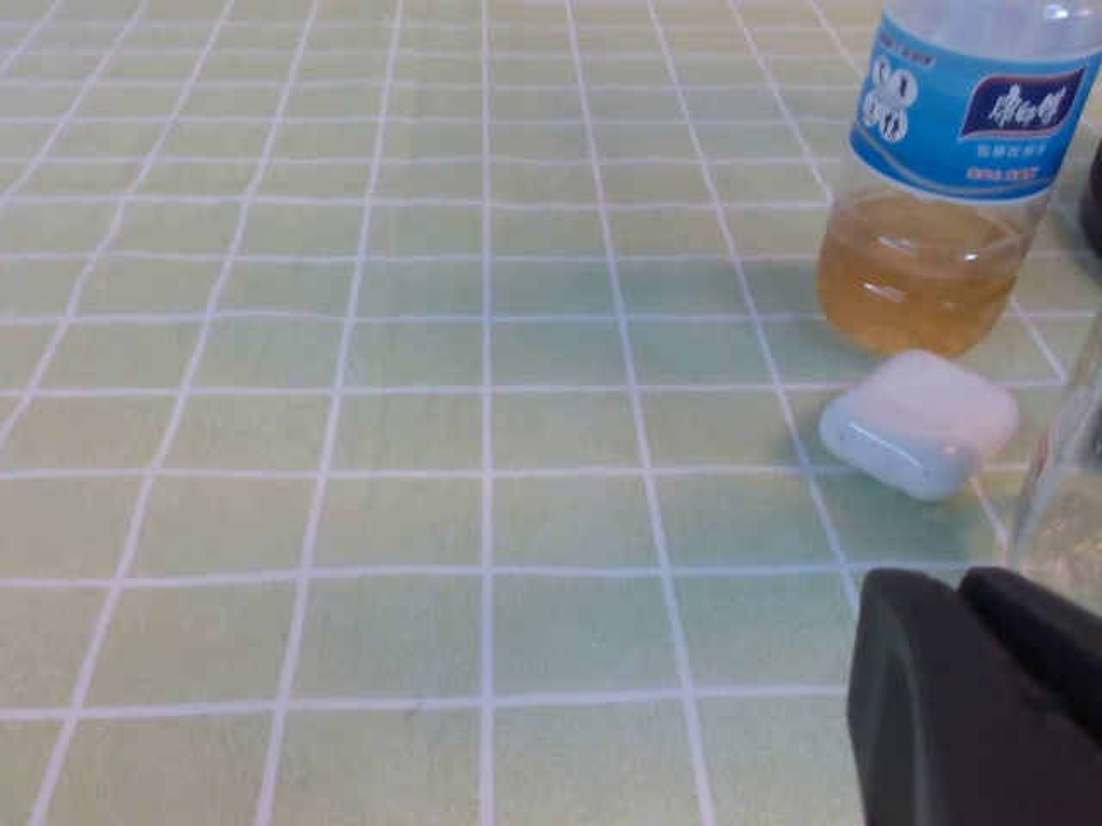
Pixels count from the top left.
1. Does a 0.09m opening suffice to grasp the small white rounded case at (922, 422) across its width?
yes
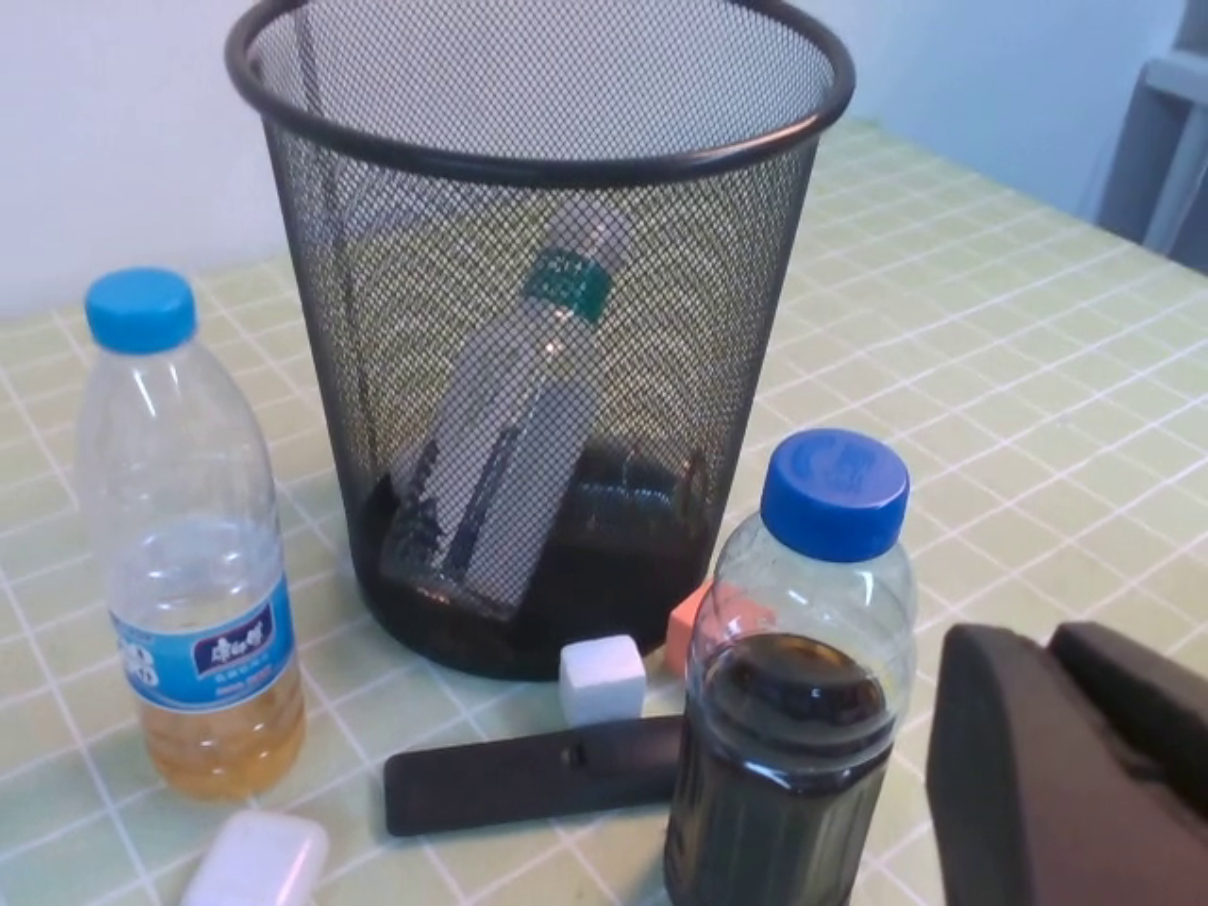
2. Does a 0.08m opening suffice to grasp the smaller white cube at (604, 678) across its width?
yes
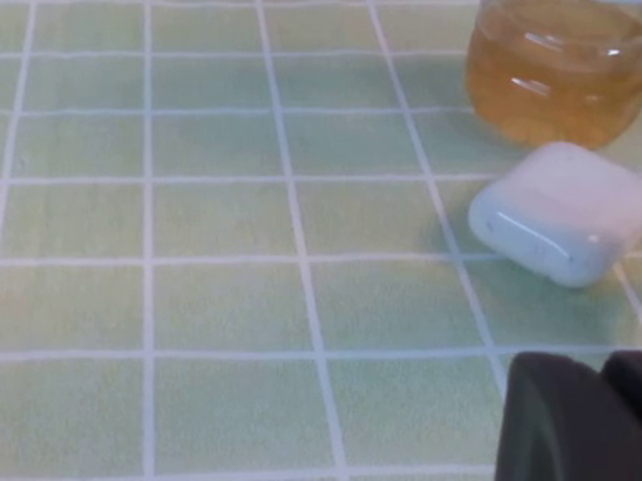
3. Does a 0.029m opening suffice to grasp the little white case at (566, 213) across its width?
no
